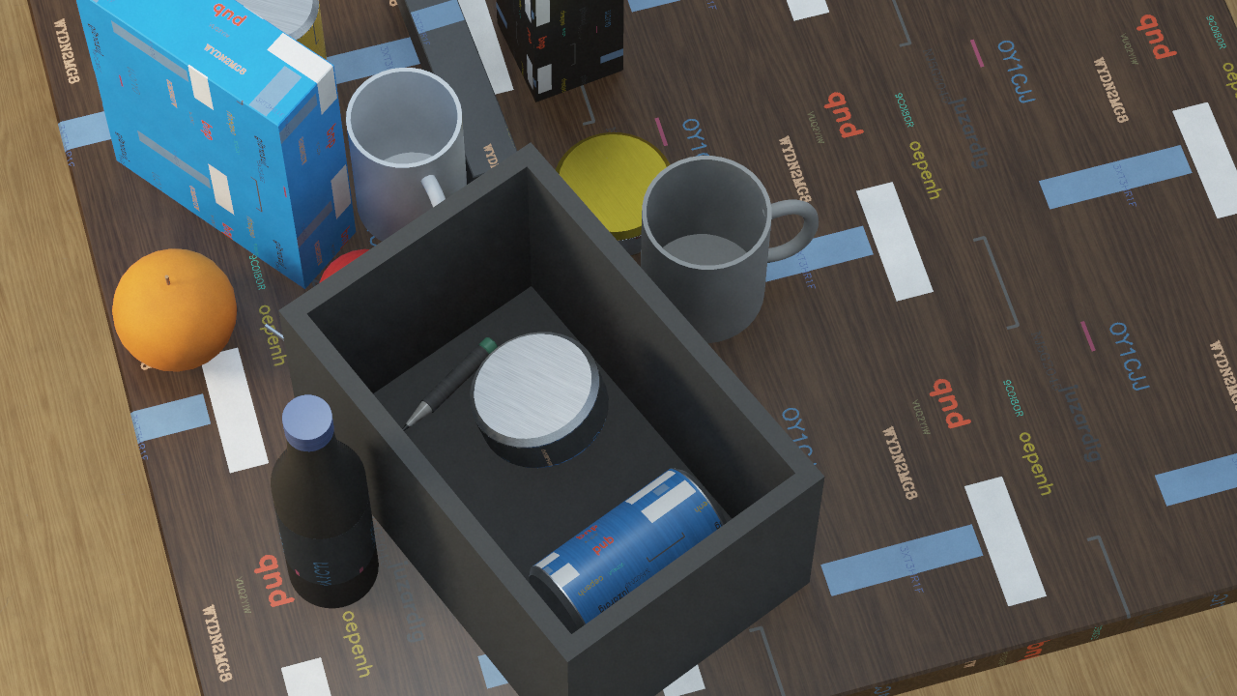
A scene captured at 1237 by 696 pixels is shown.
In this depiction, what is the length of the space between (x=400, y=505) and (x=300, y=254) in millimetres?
217

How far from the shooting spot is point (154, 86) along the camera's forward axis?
7.373ft

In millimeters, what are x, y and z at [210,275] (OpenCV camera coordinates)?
(-273, -48, 2289)

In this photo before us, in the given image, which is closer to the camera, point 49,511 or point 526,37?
point 526,37

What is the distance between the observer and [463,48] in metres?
2.400

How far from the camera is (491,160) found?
2360 mm

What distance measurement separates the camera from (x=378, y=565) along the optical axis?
2267 millimetres

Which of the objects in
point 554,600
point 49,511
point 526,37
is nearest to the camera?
point 554,600

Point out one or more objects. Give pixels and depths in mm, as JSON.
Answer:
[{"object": "mug", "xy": [405, 134], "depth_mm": 2383}]

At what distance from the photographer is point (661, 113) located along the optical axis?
2.426 m

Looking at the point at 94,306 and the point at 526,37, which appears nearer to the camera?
the point at 526,37

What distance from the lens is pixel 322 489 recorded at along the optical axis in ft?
6.929

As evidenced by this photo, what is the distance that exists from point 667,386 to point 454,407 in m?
0.167

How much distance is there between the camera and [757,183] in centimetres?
227.7

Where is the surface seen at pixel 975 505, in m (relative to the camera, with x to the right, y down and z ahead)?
(0.239, 0.105, 2.292)

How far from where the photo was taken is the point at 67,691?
3209 mm

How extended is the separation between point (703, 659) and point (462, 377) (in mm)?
256

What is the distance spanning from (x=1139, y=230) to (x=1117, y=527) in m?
0.227
